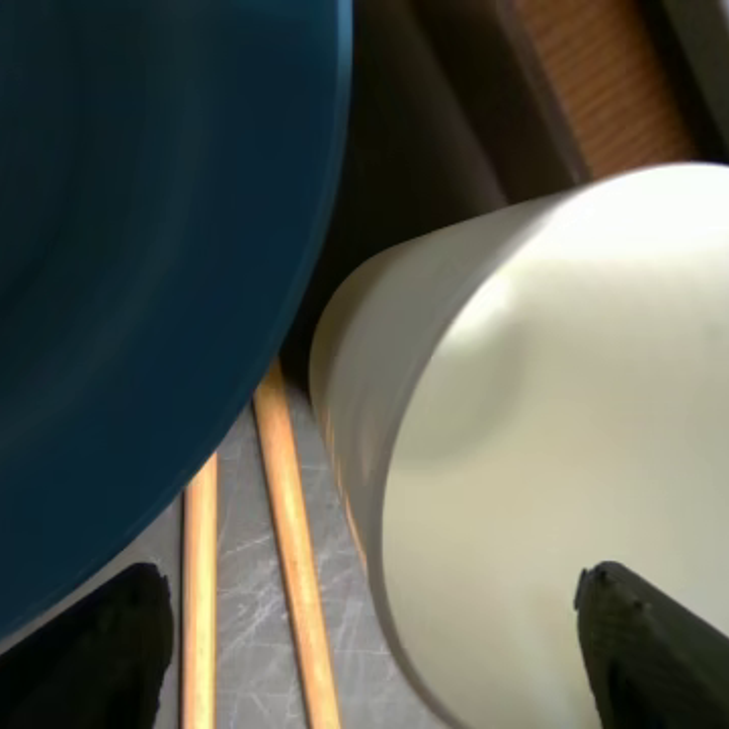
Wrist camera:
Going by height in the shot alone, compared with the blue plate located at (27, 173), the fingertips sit lower.
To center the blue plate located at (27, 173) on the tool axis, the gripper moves 68 mm to the left and 50 mm up.
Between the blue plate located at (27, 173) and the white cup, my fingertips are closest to the white cup.
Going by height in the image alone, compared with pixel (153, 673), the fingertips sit higher.
